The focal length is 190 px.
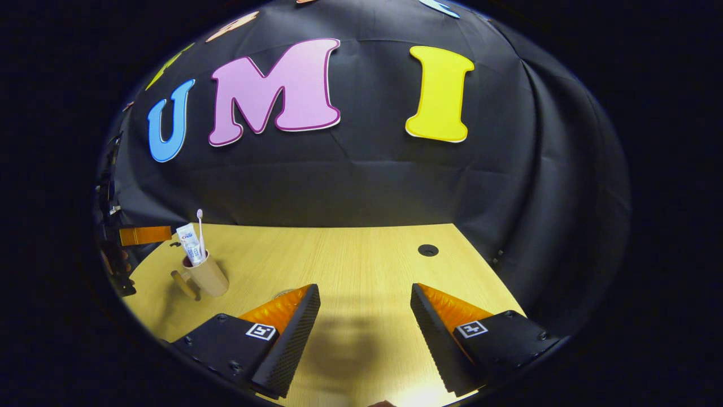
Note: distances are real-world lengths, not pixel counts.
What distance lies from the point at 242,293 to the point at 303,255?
0.19 m

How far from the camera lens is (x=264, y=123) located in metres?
0.34

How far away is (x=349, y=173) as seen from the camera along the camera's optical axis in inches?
17.87

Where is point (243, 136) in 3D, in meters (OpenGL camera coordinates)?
(-0.302, 0.210, -0.359)

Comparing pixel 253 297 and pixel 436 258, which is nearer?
pixel 253 297

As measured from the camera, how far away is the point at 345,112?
360 millimetres

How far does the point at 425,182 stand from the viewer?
0.47m

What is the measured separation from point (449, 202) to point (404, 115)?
31.1 centimetres

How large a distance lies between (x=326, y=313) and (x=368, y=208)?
1.109 feet

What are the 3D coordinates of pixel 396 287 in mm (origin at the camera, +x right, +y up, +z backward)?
(67, -175, -324)

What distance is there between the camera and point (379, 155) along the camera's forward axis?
42.6 cm

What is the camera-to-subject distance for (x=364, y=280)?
0.35 m

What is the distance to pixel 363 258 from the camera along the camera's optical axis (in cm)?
42.1

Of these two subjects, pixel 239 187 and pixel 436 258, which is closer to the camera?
pixel 436 258

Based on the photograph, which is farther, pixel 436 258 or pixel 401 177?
pixel 401 177

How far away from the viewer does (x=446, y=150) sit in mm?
412

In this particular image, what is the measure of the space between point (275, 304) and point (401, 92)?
469 mm
